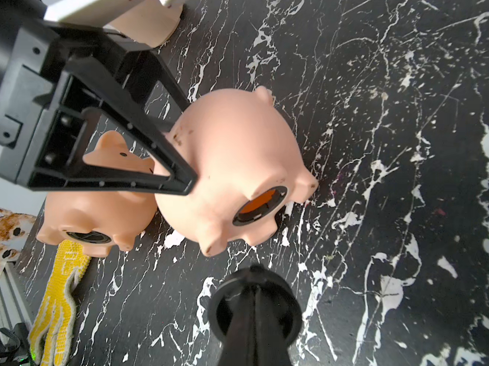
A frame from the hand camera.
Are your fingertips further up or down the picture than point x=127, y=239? down
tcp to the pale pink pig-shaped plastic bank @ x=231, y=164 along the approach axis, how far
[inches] 2.5 in
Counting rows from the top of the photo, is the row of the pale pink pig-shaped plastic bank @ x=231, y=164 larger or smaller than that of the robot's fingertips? smaller
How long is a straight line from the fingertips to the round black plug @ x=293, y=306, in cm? 1.9 cm
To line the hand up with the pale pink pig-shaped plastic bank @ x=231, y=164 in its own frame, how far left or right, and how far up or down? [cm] 1.6 cm to the left, then 2.2 cm up
